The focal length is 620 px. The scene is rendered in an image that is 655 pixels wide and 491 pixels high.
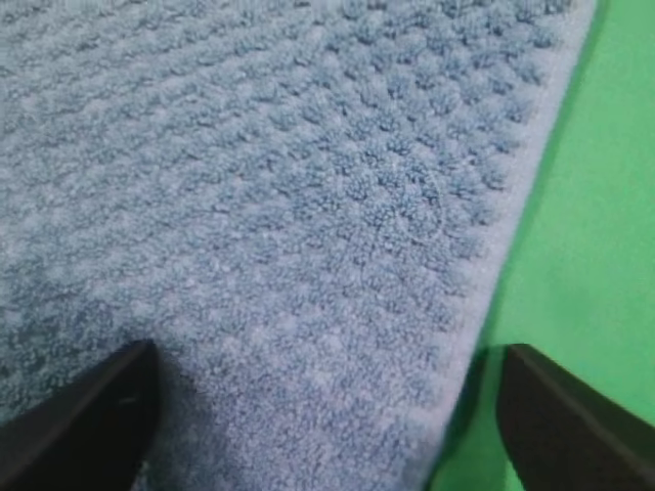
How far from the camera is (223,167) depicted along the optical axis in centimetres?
12.6

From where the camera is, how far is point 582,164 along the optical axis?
131 millimetres

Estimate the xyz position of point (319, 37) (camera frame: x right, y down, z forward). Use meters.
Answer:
(0.001, -0.046, 0.127)

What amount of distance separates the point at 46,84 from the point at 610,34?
0.387 feet

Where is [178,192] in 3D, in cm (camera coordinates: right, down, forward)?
(-2.8, -1.4, 12.6)

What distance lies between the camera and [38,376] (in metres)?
0.12

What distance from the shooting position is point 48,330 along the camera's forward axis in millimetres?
126

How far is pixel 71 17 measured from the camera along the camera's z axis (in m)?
0.13

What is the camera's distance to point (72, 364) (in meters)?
0.12

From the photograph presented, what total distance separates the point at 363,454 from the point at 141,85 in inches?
3.40

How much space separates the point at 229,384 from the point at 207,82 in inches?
2.40

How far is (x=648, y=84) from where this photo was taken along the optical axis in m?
0.13

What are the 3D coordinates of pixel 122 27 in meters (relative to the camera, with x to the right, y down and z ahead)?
(-0.040, -0.048, 0.128)

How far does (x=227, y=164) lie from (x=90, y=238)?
0.03 metres

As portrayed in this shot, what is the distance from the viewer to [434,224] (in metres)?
0.12

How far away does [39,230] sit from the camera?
127 millimetres

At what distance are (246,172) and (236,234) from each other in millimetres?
13

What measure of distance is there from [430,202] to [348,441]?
5.0 cm
